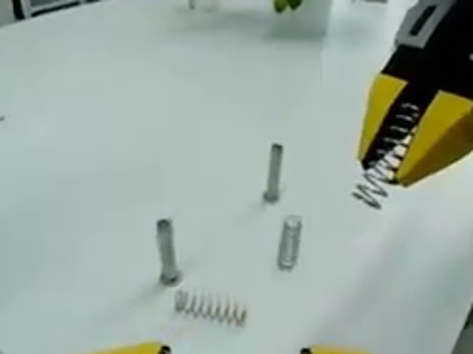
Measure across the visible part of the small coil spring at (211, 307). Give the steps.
Physical size ≈ 5.3 cm
Edges: (175, 299), (246, 315)
Size in pixels = √((246 - 175)² + (315 - 299)²) = 73 px
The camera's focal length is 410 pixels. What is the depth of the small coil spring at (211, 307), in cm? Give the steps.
Depth = focal length · physical size / size in pixels = 410 · 5.3 / 73 = 29.8 cm
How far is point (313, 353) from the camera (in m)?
0.101
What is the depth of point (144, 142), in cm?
46.9
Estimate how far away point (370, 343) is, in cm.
26.1
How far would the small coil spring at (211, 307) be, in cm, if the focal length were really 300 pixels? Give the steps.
Depth = focal length · physical size / size in pixels = 300 · 5.3 / 73 = 21.8 cm
